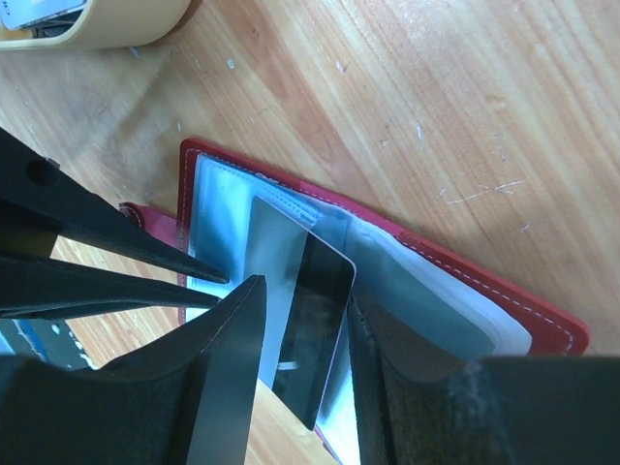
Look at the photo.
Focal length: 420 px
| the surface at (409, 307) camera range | 13.8 centimetres |
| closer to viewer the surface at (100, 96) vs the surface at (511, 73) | the surface at (511, 73) |
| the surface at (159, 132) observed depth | 18.6 centimetres |
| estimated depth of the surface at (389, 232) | 14.0 centimetres |
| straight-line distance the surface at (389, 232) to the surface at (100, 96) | 15.3 centimetres |
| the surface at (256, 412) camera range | 22.3 centimetres |
